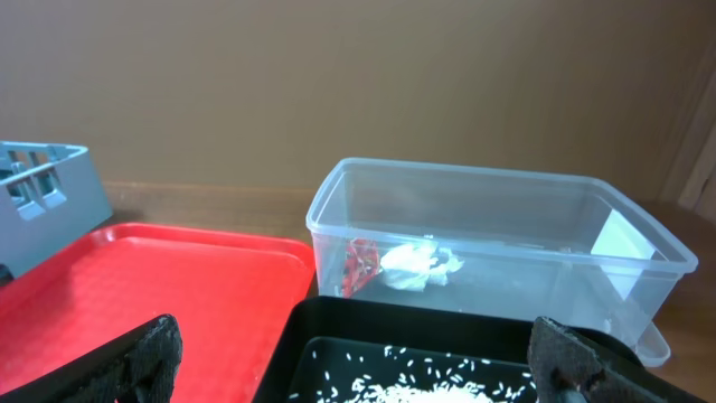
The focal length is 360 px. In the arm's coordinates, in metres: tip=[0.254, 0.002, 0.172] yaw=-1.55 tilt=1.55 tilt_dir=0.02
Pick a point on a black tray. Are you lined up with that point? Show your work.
Black tray: pixel (341, 330)
Where the gripper would land, going straight down: below the picture
Offset right in the picture ≈ -0.007 m
Offset up in the picture ≈ 0.174 m
Picture right, in the arm's axes = (cos(yaw), sin(yaw)) = (cos(-1.55), sin(-1.55)) = (0.021, -1.000)
Picture up, in the arm's axes = (-sin(yaw), cos(yaw)) = (1.000, 0.021)
Move = offset right × picture right + offset up × picture up = -0.007 × (0.021, -1.000) + 0.174 × (1.000, 0.021) = (0.174, 0.011) m
Goal = tip + move = (0.254, 0.002) + (0.174, 0.011) = (0.428, 0.013) m
Distance to move = √(0.174² + 0.011²) = 0.174 m
Lined up (within 0.02 m)? 0.174 ≥ 0.02, so no
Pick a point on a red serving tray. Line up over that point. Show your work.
Red serving tray: pixel (222, 279)
Where the gripper would land, going straight down: below the picture
Offset right in the picture ≈ -0.143 m
Offset up in the picture ≈ 0.254 m
Picture right, in the arm's axes = (cos(yaw), sin(yaw)) = (cos(-1.55), sin(-1.55)) = (0.021, -1.000)
Picture up, in the arm's axes = (-sin(yaw), cos(yaw)) = (1.000, 0.021)
Move = offset right × picture right + offset up × picture up = -0.143 × (0.021, -1.000) + 0.254 × (1.000, 0.021) = (0.251, 0.148) m
Goal = tip + move = (0.254, 0.002) + (0.251, 0.148) = (0.505, 0.150) m
Distance to move = √(0.251² + 0.148²) = 0.291 m
Lined up before the move (within 0.02 m)? 0.291 ≥ 0.02, so no
